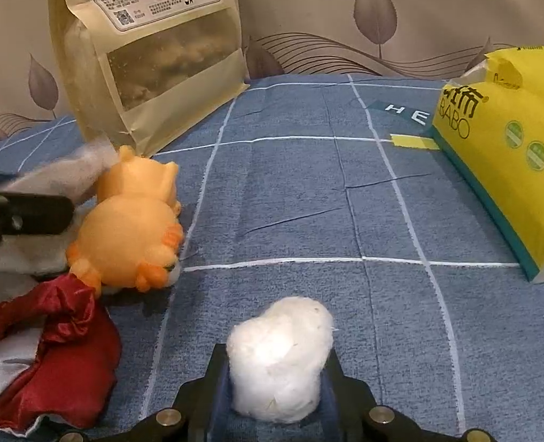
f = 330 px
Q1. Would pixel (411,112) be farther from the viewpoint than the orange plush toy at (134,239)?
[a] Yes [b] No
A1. [a] Yes

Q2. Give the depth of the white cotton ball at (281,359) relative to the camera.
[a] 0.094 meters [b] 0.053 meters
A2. [a] 0.094 meters

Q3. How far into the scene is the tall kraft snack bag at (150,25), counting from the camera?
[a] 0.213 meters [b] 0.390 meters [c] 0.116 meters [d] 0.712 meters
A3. [a] 0.213 meters

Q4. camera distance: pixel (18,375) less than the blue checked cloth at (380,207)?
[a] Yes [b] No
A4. [a] Yes

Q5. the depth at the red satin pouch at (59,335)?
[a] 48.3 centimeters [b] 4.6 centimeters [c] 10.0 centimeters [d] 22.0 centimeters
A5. [c] 10.0 centimeters

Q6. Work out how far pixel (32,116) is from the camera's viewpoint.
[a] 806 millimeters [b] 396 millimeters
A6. [b] 396 millimeters

